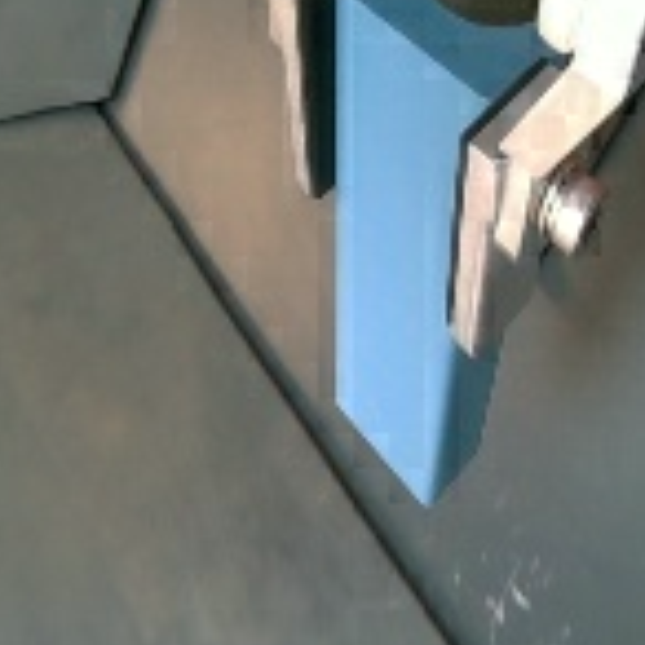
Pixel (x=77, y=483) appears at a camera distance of 40.1 centimetres.
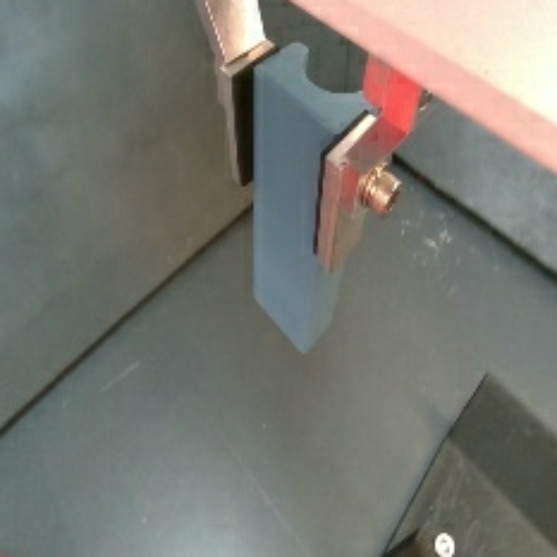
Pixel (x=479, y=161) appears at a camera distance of 32.1 centimetres.
